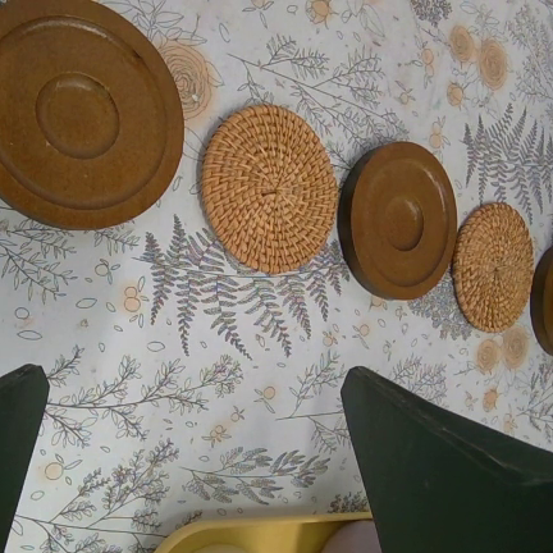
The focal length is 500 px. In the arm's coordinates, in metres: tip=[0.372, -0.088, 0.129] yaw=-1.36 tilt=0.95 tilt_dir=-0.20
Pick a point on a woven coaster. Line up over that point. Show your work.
Woven coaster: at (269, 182)
Spot straight below the gripper: (82, 343)
Error right in the picture ~ 0.109 m
Error up in the picture ~ 0.091 m
Picture right, in the arm's axes = (cos(yaw), sin(yaw)) = (cos(-1.36), sin(-1.36)) = (0.209, -0.978)
Picture up, in the arm's axes = (-sin(yaw), cos(yaw)) = (0.978, 0.209)
Move = error right * picture right + error up * picture up = 0.109 * (0.209, -0.978) + 0.091 * (0.978, 0.209) = (0.112, -0.088) m
Target = tip + move = (0.372, -0.088) + (0.112, -0.088) = (0.484, -0.176) m
Length of the move = sqrt(0.112**2 + (-0.088)**2) = 0.142 m
Lined up before the move (within 0.02 m)? 0.142 >= 0.02, so no
